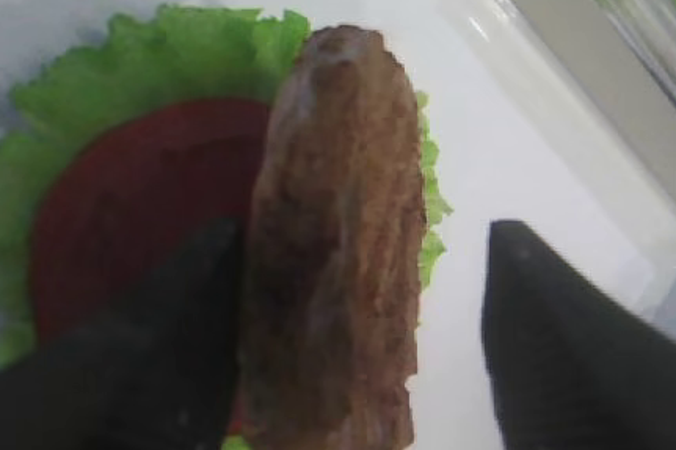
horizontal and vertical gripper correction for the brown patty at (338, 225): Left by 0.2in / up by 0.6in.
